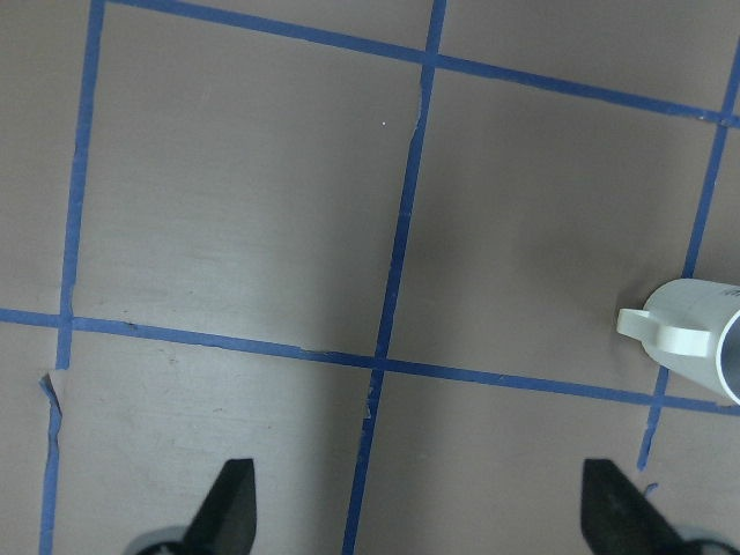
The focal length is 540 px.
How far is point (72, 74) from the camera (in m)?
0.374
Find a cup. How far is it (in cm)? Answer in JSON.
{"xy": [687, 326], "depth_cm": 37.5}
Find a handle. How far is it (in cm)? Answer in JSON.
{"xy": [636, 324], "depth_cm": 39.5}
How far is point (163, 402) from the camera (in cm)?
41.1
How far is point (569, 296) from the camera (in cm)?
43.0
